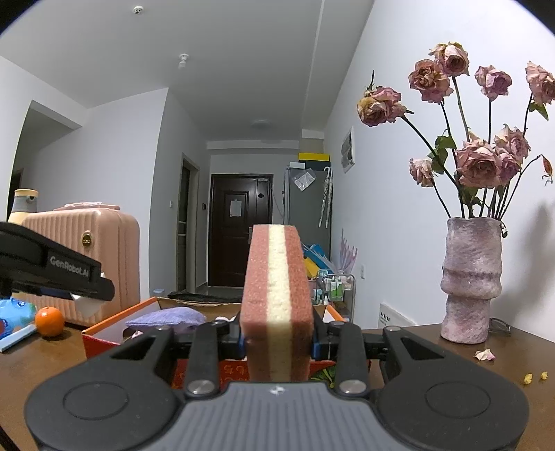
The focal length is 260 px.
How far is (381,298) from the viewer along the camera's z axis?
1.418 m

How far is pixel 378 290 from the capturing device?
1.482m

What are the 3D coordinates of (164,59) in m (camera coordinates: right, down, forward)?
(-1.161, -1.955, 1.912)

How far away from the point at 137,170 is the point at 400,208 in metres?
2.645

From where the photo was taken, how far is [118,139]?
97.63 inches

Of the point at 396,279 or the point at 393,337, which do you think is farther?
the point at 396,279

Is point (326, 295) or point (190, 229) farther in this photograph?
point (190, 229)

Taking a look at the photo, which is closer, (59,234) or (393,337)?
(393,337)

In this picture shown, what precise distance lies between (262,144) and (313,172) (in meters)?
1.897

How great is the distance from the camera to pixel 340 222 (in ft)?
8.413

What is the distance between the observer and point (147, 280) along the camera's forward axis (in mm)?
2573

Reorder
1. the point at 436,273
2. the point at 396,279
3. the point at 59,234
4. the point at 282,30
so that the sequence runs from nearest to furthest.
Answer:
1. the point at 59,234
2. the point at 436,273
3. the point at 396,279
4. the point at 282,30

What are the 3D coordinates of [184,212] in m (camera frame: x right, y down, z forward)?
(-1.489, -0.611, 3.901)

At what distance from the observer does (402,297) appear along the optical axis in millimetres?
1150

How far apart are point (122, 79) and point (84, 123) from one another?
0.982 meters

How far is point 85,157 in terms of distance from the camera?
2479mm

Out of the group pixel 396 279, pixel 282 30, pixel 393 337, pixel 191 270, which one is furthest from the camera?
pixel 191 270

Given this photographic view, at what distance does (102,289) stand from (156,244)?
2.923m

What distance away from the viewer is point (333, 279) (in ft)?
6.456

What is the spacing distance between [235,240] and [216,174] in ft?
4.386

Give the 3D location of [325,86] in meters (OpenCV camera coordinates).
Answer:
(0.512, -1.782, 2.361)

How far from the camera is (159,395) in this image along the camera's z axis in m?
0.049

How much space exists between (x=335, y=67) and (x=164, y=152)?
2144mm
